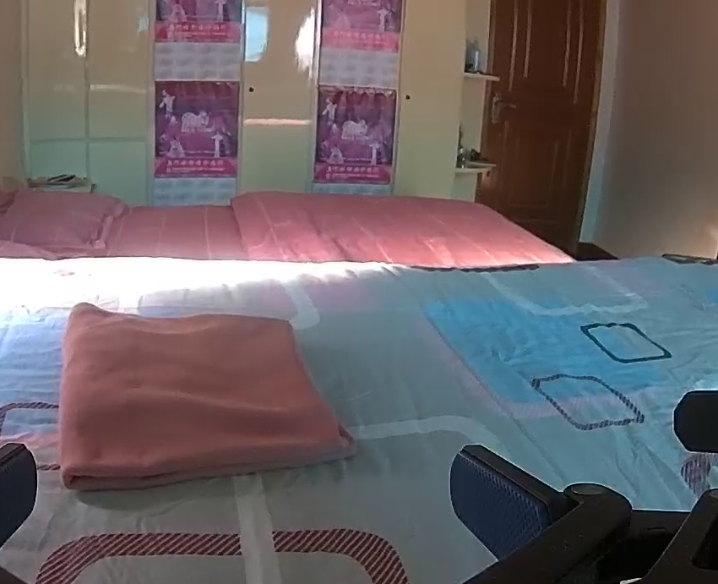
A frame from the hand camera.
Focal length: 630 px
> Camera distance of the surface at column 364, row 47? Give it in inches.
Close to 108.8 inches.
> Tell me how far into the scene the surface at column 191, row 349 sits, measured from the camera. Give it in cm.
About 55.2 centimetres from the camera.
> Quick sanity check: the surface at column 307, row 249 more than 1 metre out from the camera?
yes
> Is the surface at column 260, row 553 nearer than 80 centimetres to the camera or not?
yes
